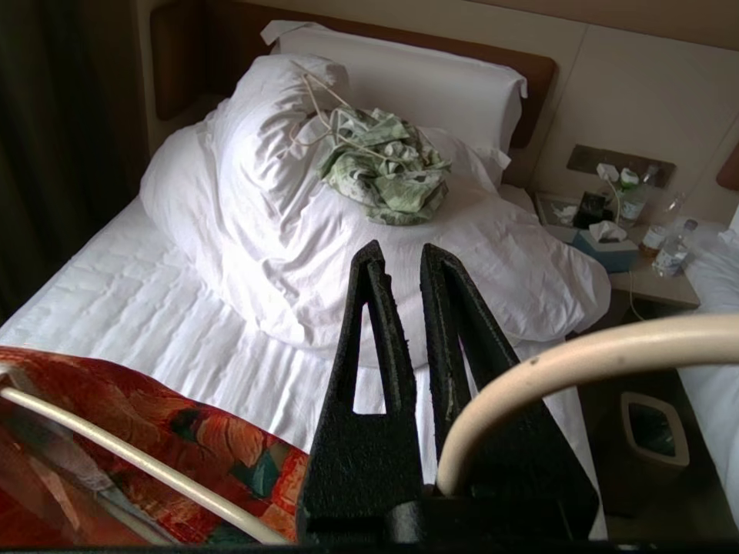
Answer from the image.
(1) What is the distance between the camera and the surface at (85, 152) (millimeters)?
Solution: Approximately 1926 millimeters.
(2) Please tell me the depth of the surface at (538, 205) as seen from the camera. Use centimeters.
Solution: The camera is 171.8 centimeters from the surface at (538, 205).
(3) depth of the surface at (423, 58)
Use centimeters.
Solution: The surface at (423, 58) sits about 136.8 centimeters away.
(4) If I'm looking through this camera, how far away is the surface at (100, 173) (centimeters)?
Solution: It's about 201.7 centimeters away.
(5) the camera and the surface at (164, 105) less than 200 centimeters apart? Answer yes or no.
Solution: yes
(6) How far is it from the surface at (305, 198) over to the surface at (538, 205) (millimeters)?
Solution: Approximately 1023 millimeters.
